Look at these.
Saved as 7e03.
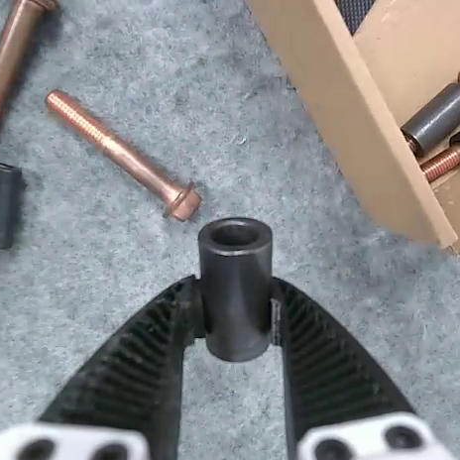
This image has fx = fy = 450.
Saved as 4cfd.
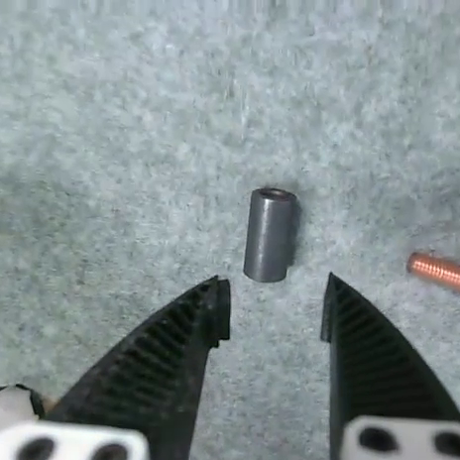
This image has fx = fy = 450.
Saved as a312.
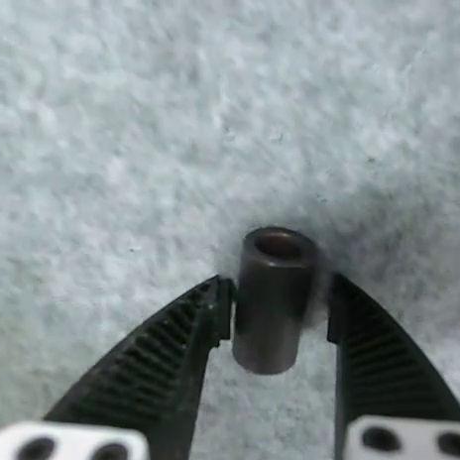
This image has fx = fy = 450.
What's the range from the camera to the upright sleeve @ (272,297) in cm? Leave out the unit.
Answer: 11.6
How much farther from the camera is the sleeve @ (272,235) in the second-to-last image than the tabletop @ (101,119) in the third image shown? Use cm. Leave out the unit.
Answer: 6.2
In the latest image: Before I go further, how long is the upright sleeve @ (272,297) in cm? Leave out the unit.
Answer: 4.3
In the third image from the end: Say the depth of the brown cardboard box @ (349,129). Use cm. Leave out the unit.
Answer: 17.4
